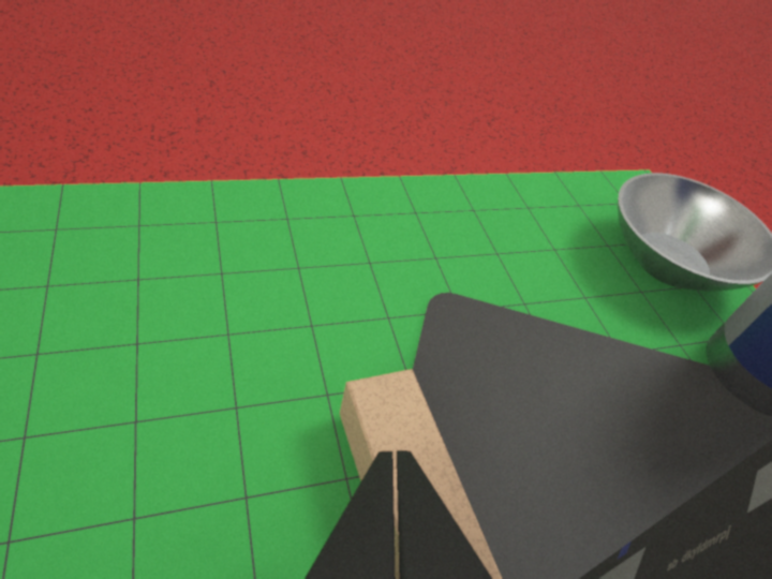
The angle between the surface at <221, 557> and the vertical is 90 deg.
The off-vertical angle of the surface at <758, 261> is 33 deg.
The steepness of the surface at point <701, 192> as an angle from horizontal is 67 deg.
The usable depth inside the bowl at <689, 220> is 2.6cm.
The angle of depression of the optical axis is 46 deg.
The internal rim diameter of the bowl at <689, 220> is 8.1cm.
